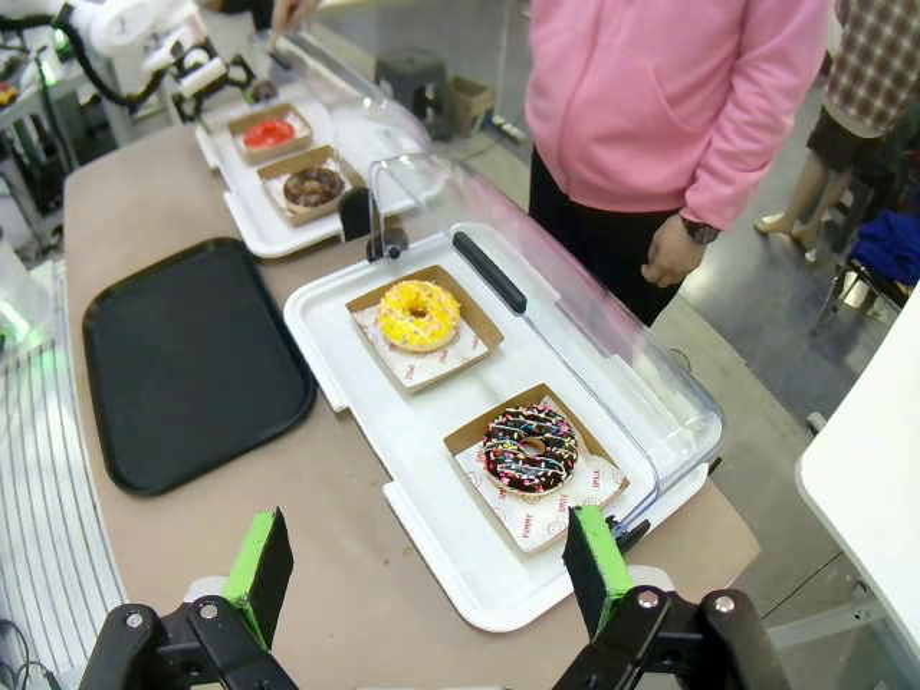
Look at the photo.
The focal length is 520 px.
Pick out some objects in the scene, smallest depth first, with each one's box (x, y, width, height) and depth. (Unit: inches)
clear plastic cover: [371, 154, 352, 375], 15.8 in
white plastic tray: [285, 236, 371, 396], 17.4 in
chocolate sprinkle donut: [483, 405, 95, 88], 19.3 in
cardboard food tray: [444, 384, 186, 171], 20.2 in
yellow frosted donut: [378, 280, 82, 72], 23.7 in
cardboard food tray: [346, 264, 157, 130], 24.0 in
clear plastic cover: [260, 33, 124, 75], 24.6 in
white plastic tray: [196, 86, 218, 173], 27.7 in
brown chocolate donut: [283, 167, 61, 41], 28.9 in
cardboard food tray: [257, 145, 108, 82], 31.5 in
red frosted donut: [244, 119, 51, 29], 32.3 in
cardboard food tray: [227, 104, 86, 61], 33.7 in
blue cloth: [851, 211, 69, 75], 57.8 in
black plastic stool: [375, 49, 78, 92], 91.0 in
brown cardboard box: [450, 76, 46, 61], 96.6 in

